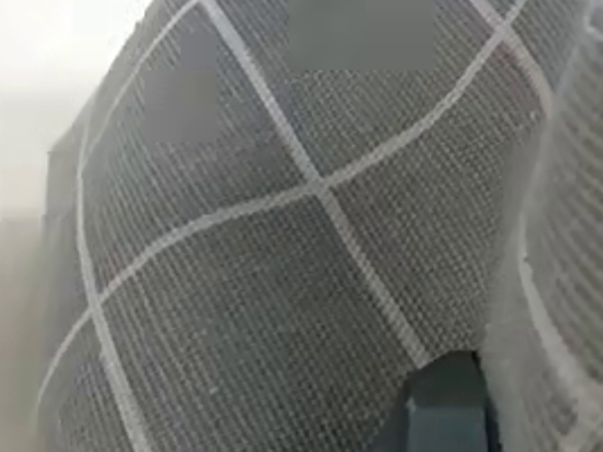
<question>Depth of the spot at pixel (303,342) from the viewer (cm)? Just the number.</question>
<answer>10.2</answer>
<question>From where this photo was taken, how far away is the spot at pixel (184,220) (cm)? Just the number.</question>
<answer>11.8</answer>
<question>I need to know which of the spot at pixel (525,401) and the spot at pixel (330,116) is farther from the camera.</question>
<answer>spot at pixel (330,116)</answer>
